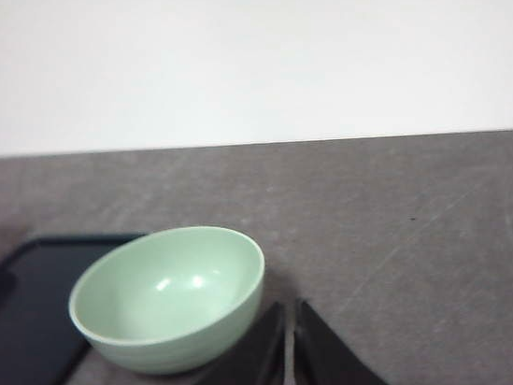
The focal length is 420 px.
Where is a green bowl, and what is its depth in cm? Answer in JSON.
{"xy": [167, 296], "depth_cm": 36.6}
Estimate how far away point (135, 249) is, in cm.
35.6
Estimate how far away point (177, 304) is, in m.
0.36
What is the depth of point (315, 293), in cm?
36.1
